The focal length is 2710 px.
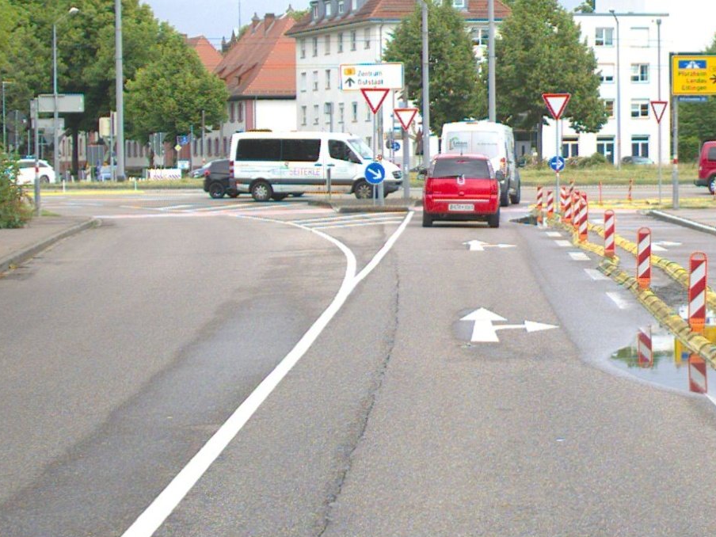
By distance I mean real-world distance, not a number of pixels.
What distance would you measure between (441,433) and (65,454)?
6.61ft

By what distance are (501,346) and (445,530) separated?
9.63 metres

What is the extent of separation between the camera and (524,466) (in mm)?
12846

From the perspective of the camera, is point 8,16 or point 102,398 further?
point 8,16

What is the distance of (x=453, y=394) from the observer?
16.4 m

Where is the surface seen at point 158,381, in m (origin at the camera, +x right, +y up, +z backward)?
(-1.28, -0.72, -17.53)

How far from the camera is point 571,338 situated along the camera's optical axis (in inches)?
833

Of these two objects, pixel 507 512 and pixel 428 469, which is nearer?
pixel 507 512

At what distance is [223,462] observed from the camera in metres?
13.0

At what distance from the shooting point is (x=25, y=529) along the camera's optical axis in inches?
424

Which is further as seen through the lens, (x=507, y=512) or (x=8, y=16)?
(x=8, y=16)

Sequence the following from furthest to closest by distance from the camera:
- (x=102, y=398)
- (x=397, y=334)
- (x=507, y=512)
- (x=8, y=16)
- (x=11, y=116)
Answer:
(x=11, y=116) → (x=8, y=16) → (x=397, y=334) → (x=102, y=398) → (x=507, y=512)

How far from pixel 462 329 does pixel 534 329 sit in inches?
23.0

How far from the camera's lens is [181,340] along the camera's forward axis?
21.3m

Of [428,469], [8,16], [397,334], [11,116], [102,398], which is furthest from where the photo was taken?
[11,116]

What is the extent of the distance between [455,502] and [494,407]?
4.18m

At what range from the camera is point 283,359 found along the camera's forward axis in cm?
1930

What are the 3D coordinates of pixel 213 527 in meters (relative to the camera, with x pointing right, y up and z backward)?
(-0.57, -1.01, -10.68)

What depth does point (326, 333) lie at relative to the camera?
865 inches

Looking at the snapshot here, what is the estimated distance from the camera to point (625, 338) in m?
21.4

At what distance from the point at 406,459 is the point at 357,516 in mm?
2042

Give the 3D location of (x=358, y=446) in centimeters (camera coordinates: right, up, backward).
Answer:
(0, -89, -1366)

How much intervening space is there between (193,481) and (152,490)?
41 centimetres
